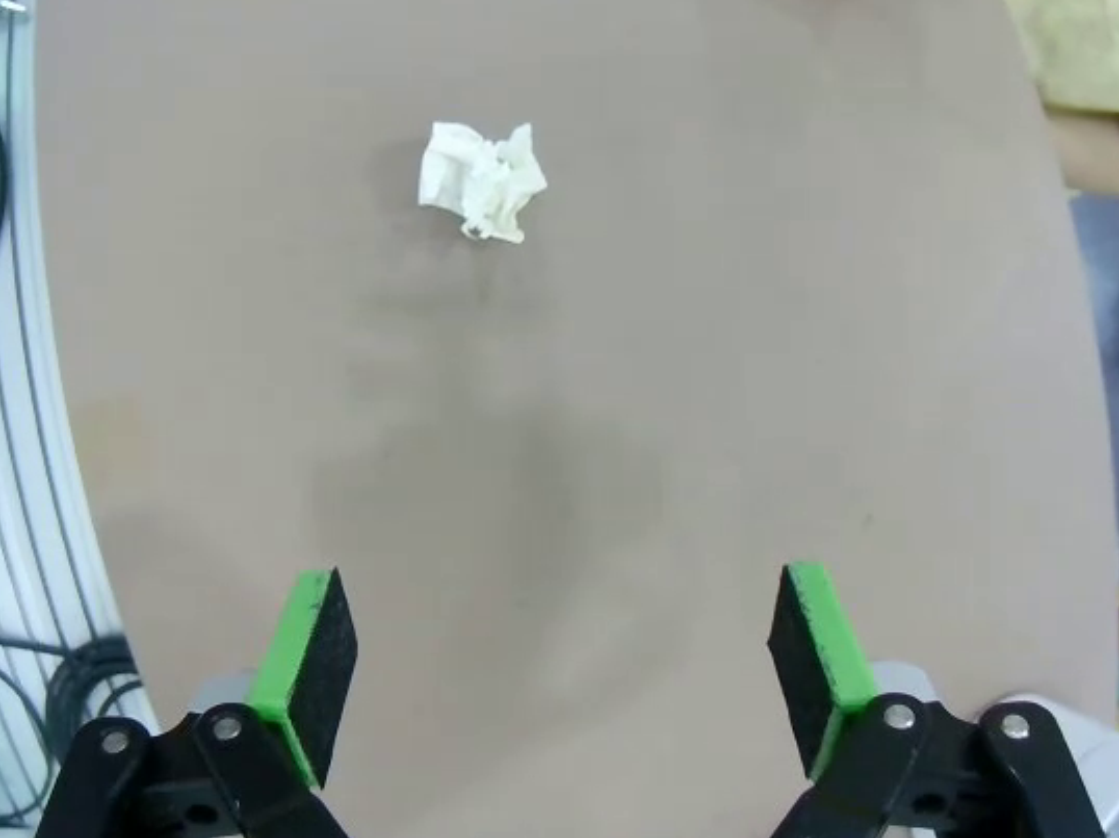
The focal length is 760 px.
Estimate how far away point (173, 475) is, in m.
0.32
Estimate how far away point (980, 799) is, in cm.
8.2
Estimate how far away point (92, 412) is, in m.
0.31
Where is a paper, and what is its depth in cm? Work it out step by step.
Position in the image: (479, 177)
Edges: (419, 181), (545, 184)
Span in pixels = √((545 - 419)² + (184 - 181)²) = 126 px
Real span ≈ 5.7 cm
Distance = focal length × real span / span in pixels = 760 × 5.7 / 126 = 34.4 cm
